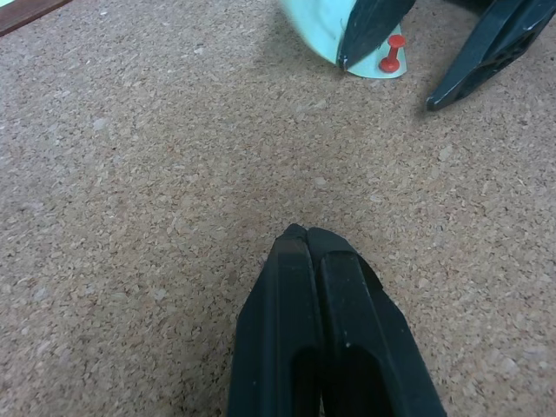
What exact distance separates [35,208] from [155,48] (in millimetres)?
87

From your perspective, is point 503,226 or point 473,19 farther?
point 473,19

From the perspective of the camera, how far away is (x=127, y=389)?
8.7cm

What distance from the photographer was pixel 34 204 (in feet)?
0.376

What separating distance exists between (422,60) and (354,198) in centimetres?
7.9

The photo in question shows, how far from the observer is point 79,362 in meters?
0.091

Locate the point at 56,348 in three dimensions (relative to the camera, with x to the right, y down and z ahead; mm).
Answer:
(-61, 38, 92)

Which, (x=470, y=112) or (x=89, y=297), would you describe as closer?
(x=89, y=297)

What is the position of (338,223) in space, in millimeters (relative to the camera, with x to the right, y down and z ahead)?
(19, 4, 109)

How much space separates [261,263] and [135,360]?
0.140 ft

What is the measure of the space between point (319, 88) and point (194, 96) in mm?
51

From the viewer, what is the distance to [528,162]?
0.119m

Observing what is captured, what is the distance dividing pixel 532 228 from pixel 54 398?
0.146 m

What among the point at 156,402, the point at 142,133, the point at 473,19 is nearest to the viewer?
the point at 156,402

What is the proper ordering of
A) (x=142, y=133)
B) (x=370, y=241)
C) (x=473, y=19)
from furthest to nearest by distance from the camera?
(x=473, y=19), (x=142, y=133), (x=370, y=241)

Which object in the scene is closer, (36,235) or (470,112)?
(36,235)

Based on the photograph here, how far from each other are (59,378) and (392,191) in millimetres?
112

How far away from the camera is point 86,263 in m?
0.104

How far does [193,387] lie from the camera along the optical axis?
8.8 centimetres

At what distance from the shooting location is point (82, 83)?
143 mm

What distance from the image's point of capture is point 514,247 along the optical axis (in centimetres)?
10.4

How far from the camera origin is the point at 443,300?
97 mm

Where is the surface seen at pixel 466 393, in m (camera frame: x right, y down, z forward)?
(0.048, 0.047, 0.086)
